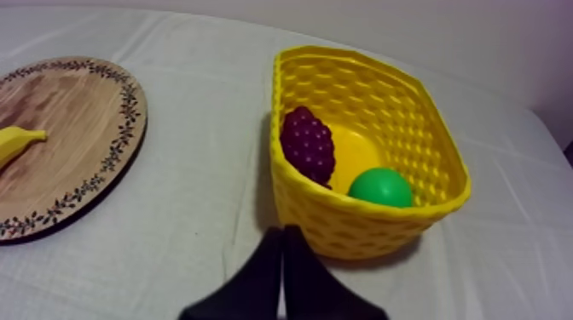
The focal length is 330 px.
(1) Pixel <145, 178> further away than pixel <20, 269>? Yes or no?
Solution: Yes.
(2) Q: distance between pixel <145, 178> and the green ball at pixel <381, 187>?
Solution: 23.1 centimeters.
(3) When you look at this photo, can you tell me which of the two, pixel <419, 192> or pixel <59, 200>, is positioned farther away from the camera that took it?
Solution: Pixel <419, 192>.
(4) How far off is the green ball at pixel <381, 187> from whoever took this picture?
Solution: 30.3 centimeters.
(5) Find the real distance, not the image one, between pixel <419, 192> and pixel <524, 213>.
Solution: 23.3 centimeters.
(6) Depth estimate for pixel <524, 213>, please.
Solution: 40.7 centimeters.
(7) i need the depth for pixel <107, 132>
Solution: 32.3 centimeters.
